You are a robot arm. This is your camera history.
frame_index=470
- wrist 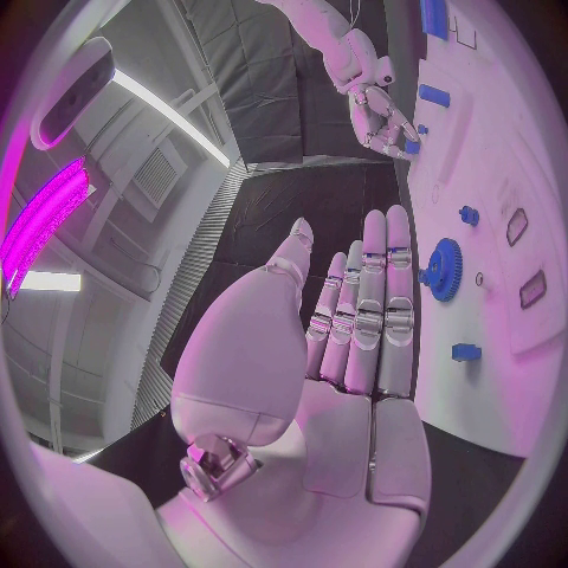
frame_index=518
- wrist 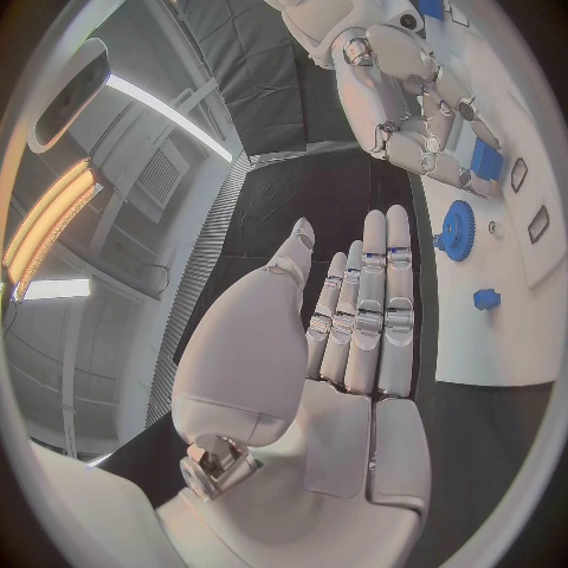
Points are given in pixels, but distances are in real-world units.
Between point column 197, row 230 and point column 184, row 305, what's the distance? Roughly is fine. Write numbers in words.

thirty-three inches

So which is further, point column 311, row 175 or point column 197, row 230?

point column 197, row 230

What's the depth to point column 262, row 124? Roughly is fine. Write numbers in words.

thirty-eight inches

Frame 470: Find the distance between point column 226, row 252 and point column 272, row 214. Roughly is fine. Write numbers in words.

eighteen inches

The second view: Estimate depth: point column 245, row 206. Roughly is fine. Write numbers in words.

fifty-four inches

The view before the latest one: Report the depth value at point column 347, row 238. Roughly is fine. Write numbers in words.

thirty-one inches

